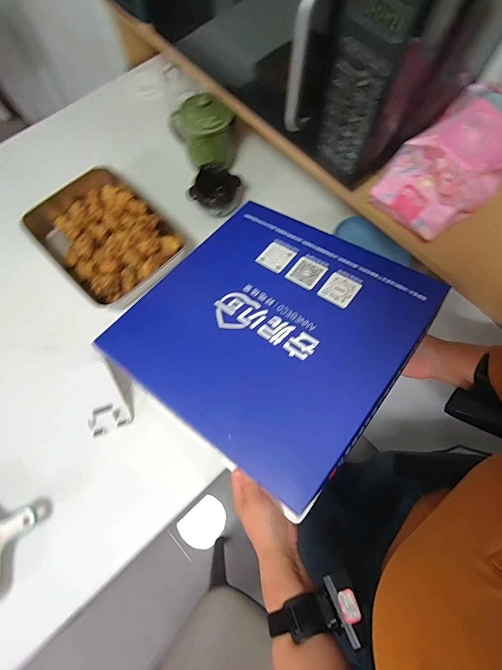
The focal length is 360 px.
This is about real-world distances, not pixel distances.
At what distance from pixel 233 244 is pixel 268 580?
387 millimetres

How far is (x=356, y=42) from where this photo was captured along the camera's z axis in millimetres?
364

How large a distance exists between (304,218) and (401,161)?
286 mm

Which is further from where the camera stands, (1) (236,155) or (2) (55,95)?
(2) (55,95)

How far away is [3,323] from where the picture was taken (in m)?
0.638

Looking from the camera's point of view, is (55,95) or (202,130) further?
(55,95)

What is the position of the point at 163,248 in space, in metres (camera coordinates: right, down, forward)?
(-0.157, -0.156, 0.645)

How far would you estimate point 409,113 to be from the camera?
0.500m

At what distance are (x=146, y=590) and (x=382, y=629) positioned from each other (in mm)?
1107

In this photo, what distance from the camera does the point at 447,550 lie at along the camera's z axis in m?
0.252

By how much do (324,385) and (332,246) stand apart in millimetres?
164

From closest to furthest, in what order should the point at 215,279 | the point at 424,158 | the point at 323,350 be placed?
the point at 323,350 < the point at 215,279 < the point at 424,158

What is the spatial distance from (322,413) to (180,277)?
0.682 feet

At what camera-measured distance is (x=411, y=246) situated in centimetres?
52.1

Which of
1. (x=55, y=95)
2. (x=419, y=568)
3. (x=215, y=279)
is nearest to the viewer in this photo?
(x=419, y=568)

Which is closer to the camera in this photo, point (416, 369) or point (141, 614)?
point (416, 369)

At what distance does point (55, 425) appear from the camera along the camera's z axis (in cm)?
58.5

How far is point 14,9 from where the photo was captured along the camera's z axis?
125.1 centimetres

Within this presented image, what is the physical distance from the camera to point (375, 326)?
351 mm

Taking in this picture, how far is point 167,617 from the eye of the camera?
112.0 cm

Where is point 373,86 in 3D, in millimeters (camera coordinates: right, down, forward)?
(131, -264, 380)

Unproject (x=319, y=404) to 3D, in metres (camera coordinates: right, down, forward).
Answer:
(0.062, 0.063, 0.325)

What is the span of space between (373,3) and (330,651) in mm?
612
